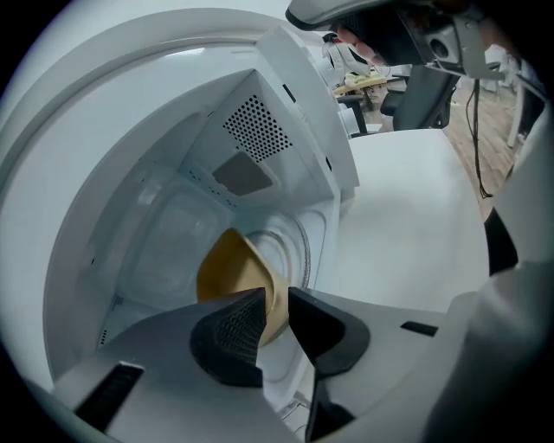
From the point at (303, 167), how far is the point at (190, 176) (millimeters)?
I'd say 230 mm.

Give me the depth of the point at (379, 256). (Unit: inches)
About 5.7 in from the camera.

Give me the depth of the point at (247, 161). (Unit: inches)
I'd estimate 6.6 in.

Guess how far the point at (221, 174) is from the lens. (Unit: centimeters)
Close to 21.0 cm.

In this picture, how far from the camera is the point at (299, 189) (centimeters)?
The point at (299, 189) sits about 18.6 cm away.

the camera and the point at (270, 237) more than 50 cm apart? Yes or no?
No.

